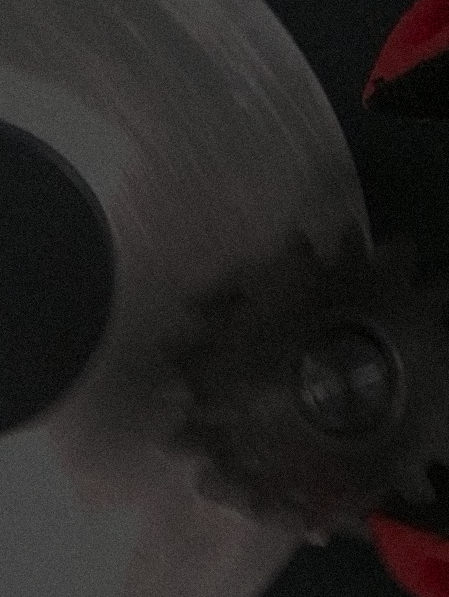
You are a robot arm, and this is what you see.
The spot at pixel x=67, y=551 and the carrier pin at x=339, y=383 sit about 4.9 cm from each other.
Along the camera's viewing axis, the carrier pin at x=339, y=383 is 10.0 cm out.
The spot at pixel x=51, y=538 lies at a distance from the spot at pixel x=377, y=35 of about 10.5 cm.
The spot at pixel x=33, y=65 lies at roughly 12.4 cm from the camera.
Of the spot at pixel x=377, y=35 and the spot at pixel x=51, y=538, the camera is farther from the spot at pixel x=377, y=35.
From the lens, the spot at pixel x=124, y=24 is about 12.8 cm away.
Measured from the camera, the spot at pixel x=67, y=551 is 11.4 cm away.
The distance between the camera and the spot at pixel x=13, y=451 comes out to 11.5 cm.
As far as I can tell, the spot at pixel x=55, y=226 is 12.6 cm from the camera.
